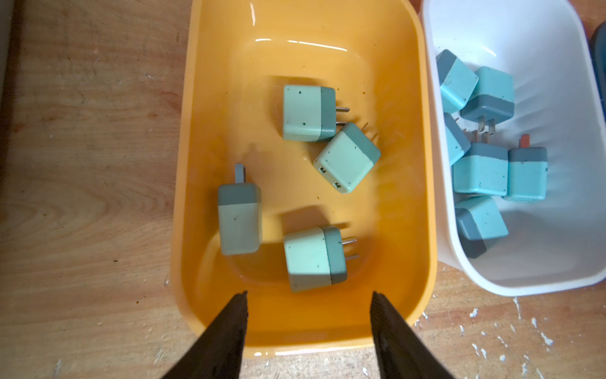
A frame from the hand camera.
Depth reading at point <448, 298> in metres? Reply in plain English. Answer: Measured from the camera, point <448, 298> is 0.210 meters away.
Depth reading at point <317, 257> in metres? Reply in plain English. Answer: Measured from the camera, point <317, 257> is 0.164 meters away.
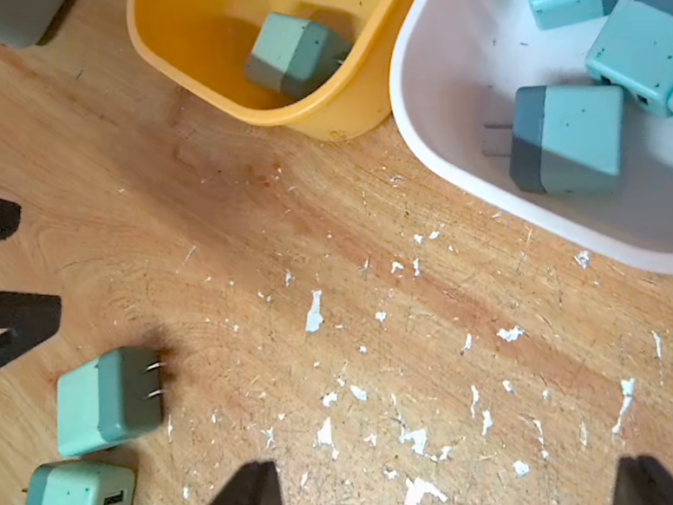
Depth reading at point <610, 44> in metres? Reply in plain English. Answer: Measured from the camera, point <610, 44> is 0.222 meters away.
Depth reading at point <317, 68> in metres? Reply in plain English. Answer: Measured from the camera, point <317, 68> is 0.303 meters away.
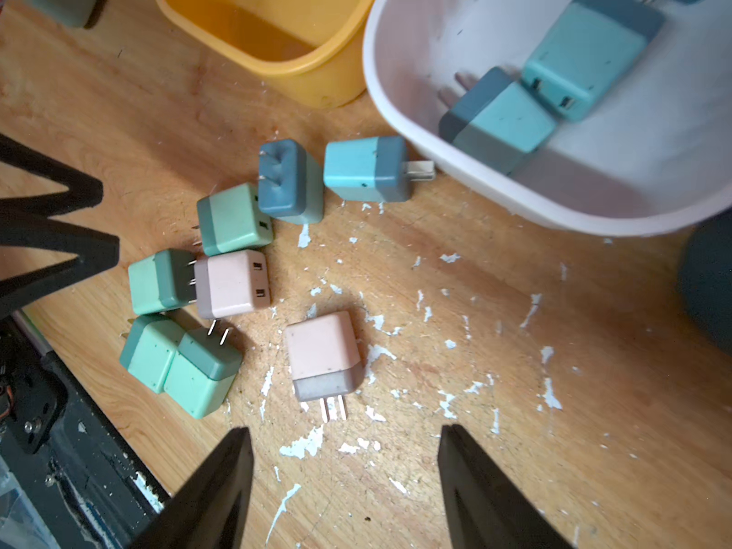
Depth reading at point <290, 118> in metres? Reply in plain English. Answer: Measured from the camera, point <290, 118> is 0.230 meters away.
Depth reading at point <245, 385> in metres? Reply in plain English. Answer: Measured from the camera, point <245, 385> is 0.232 meters away.
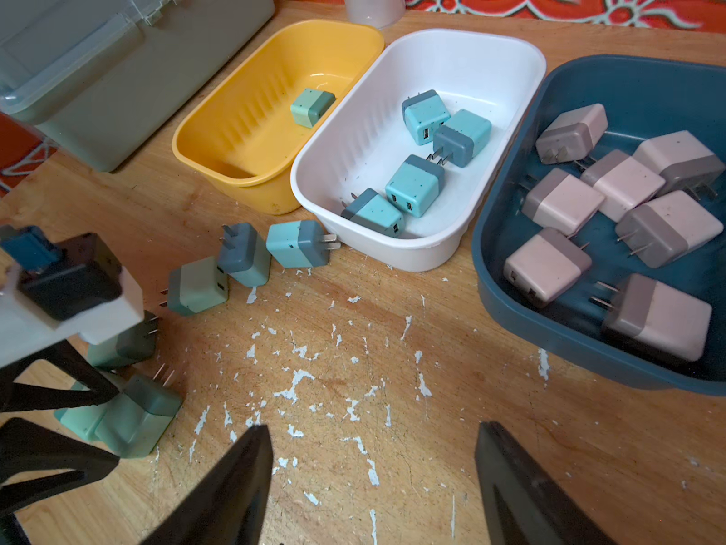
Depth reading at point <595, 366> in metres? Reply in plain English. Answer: Measured from the camera, point <595, 366> is 0.193 meters away.
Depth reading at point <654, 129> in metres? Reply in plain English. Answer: Measured from the camera, point <654, 129> is 0.266 meters away.
